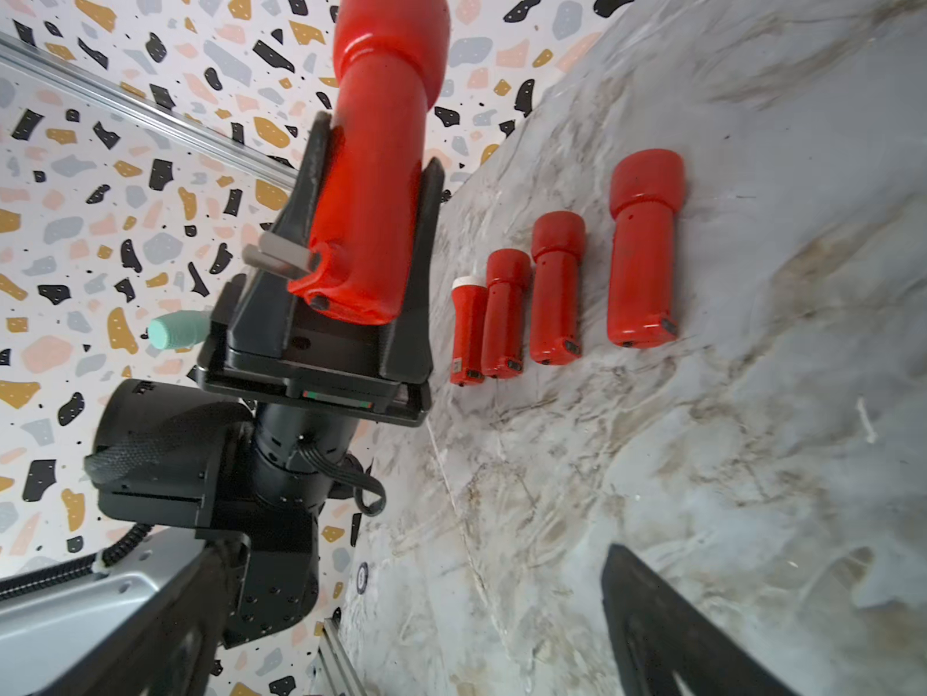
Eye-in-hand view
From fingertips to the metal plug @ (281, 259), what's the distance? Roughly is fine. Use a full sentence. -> The separation between the fingertips and the metal plug @ (281, 259) measures 9 cm.
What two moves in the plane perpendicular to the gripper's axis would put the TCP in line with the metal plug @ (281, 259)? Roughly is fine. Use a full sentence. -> To line the gripper up with the metal plug @ (281, 259) in its own frame, it should move 4 cm left and 6 cm up.
